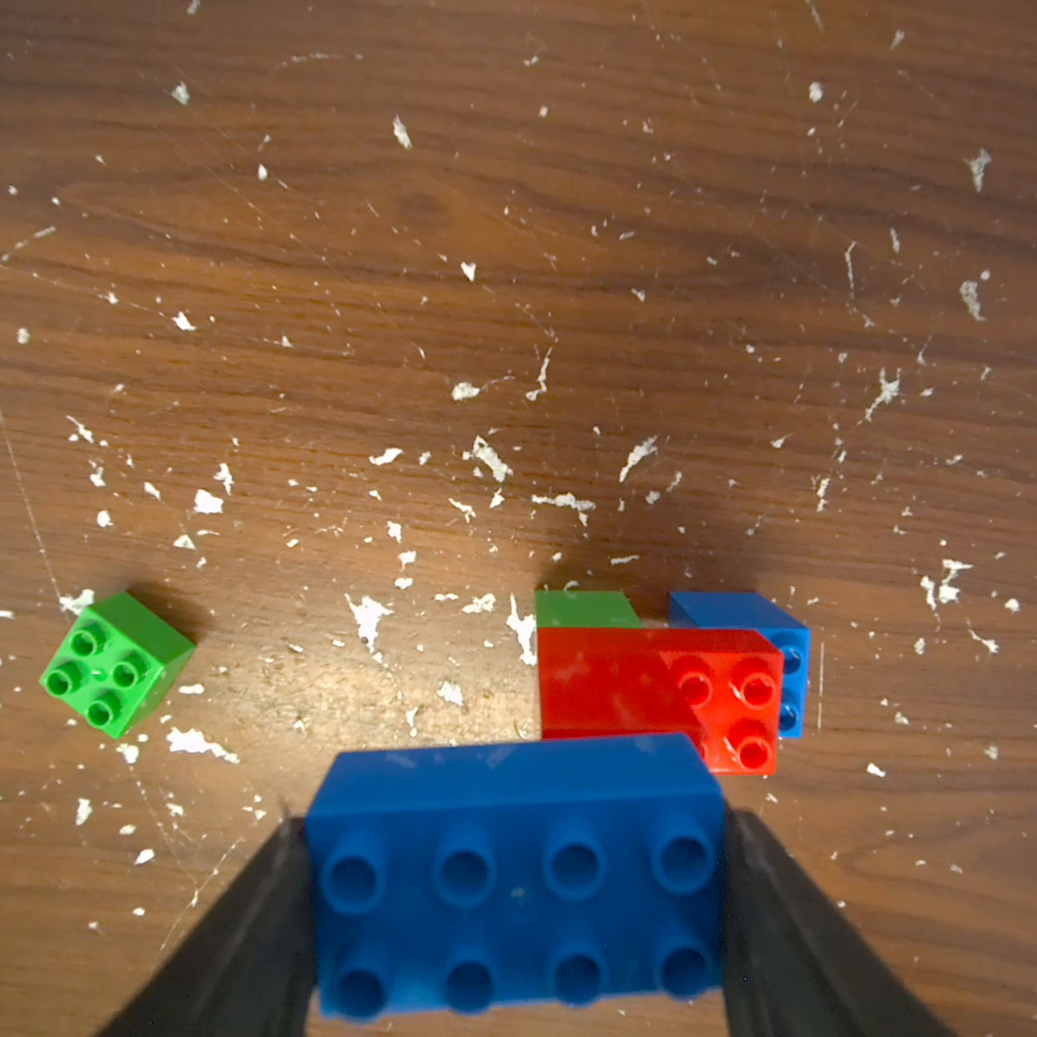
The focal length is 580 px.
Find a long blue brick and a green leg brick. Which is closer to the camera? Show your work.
Long blue brick: pixel (519, 906), depth ≈ 8.5 cm
Green leg brick: pixel (582, 609), depth ≈ 18.4 cm
Comparison: 8.5 < 18.4
Closer: long blue brick
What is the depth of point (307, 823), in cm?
8.5
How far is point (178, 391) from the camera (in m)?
0.199
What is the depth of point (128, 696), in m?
0.194
